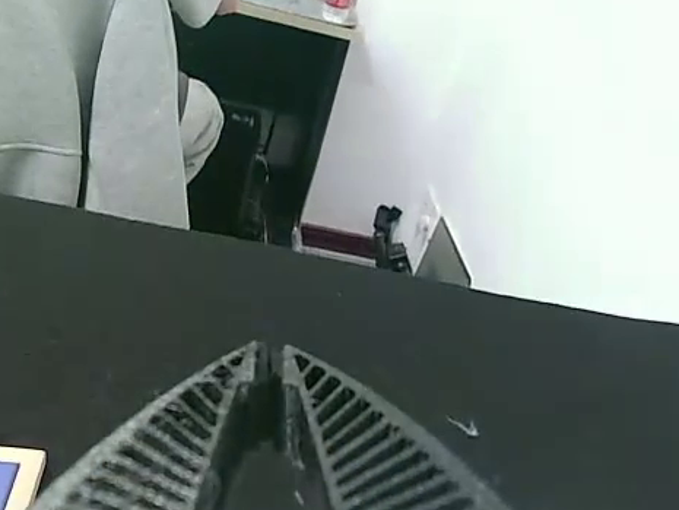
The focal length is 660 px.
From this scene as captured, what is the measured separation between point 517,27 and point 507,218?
12.80 inches

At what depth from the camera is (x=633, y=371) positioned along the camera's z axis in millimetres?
506

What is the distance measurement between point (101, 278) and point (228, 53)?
1.26 m

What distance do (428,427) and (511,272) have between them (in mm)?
679

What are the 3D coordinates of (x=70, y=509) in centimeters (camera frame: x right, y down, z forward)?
(-3.4, 3.2, 8.3)

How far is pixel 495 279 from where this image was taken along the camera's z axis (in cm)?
109.4

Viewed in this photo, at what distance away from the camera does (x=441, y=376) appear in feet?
1.48

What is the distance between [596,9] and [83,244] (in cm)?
78.2

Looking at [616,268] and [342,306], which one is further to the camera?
[616,268]

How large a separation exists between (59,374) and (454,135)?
3.390 ft

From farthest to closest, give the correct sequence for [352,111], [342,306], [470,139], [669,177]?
1. [352,111]
2. [470,139]
3. [669,177]
4. [342,306]

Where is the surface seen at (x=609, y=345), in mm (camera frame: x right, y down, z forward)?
(208, 70, 525)

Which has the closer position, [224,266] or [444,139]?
[224,266]

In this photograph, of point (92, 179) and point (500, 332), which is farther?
point (92, 179)

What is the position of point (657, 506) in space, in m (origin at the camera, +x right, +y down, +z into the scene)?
(0.188, 0.148, 0.405)

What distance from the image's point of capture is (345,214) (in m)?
1.81

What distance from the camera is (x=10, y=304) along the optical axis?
40.8 cm

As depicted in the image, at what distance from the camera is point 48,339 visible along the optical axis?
393 millimetres

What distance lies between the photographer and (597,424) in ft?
1.48

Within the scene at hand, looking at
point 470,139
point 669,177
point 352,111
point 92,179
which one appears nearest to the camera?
point 92,179

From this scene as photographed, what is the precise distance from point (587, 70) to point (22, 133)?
732 mm

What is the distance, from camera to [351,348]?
450 millimetres

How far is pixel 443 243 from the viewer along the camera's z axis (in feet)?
4.22
